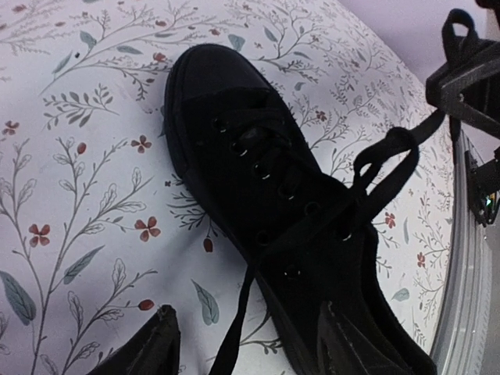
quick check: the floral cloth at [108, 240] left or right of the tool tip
left

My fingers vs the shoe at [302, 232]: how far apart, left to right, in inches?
right 1.0 in

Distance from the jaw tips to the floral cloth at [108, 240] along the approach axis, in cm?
3.9 cm

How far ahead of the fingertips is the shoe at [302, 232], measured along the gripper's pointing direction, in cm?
3.6 cm

